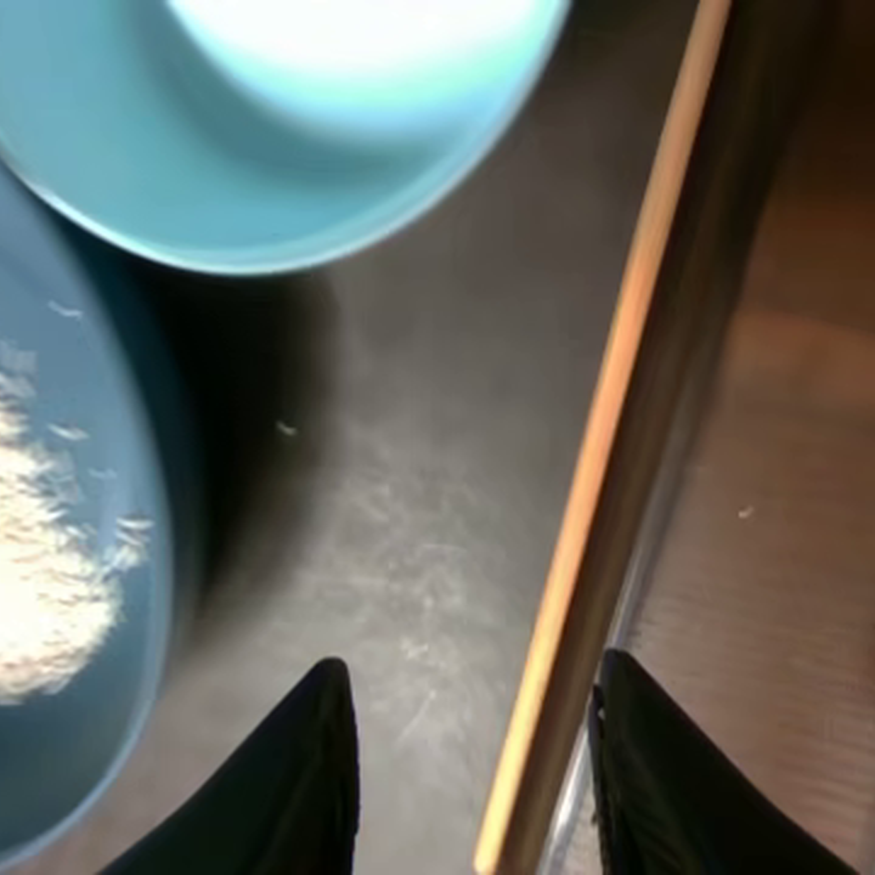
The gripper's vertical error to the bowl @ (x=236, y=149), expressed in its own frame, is 0.057 m up.
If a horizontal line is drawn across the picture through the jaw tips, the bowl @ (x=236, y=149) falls above it.
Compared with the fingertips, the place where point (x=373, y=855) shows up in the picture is lower.
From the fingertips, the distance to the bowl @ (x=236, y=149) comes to 0.129 m.
